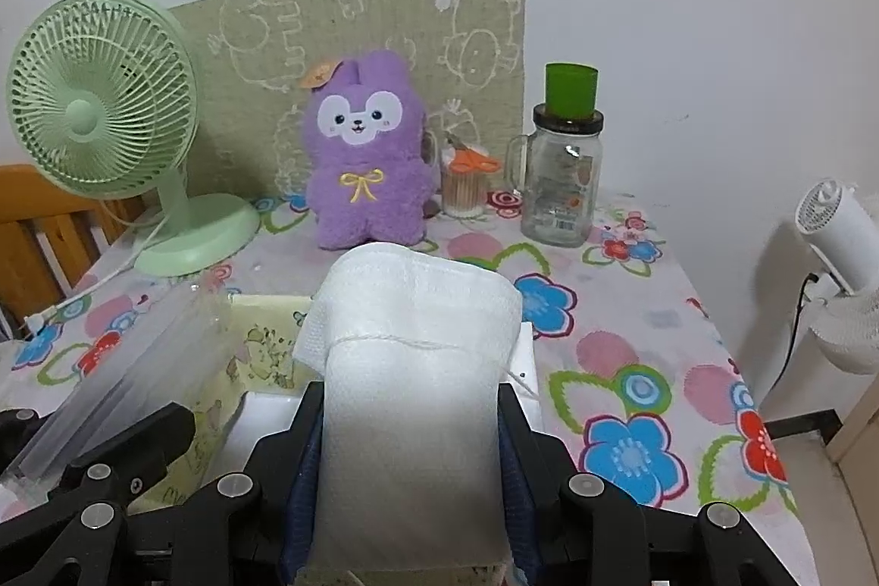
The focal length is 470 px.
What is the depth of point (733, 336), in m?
0.72
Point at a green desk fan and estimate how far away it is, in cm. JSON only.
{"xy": [103, 86], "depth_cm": 31.7}
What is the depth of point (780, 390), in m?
0.84
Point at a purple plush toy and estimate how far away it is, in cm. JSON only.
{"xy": [368, 188], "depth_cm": 46.7}
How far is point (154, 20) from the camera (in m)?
0.31
